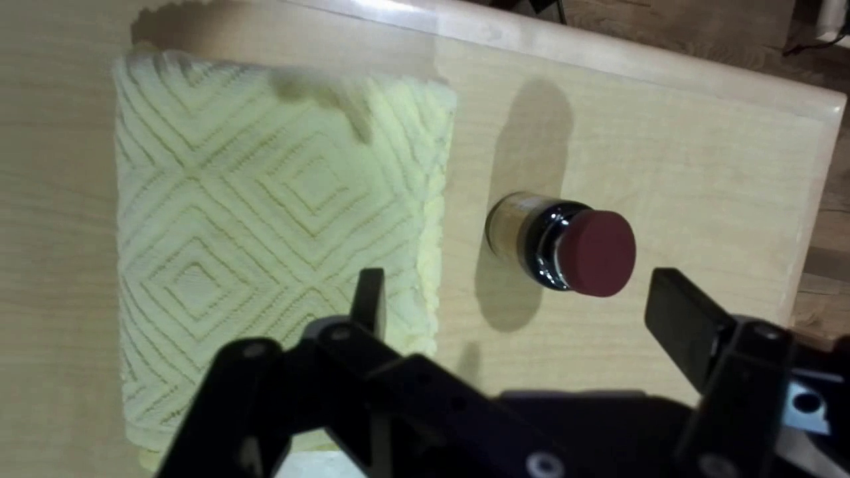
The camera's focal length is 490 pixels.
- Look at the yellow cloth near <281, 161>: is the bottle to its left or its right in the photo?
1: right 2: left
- 1
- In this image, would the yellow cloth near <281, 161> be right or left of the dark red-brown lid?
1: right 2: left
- 2
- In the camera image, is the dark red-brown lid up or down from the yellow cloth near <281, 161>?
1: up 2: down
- 2
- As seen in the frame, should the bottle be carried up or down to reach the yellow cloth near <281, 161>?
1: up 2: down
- 1
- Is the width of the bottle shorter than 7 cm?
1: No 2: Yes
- 2
